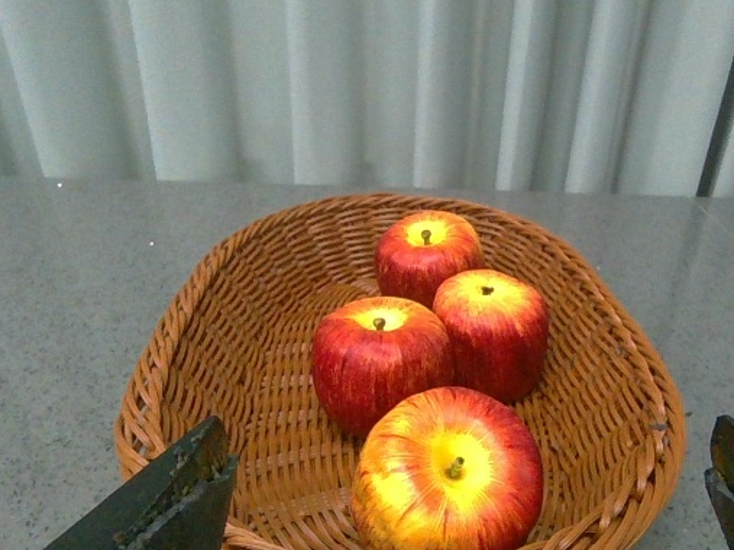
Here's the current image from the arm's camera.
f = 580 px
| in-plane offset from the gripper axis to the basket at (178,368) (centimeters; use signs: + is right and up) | -11.6, -9.2 |
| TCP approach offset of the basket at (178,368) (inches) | 5.6 |
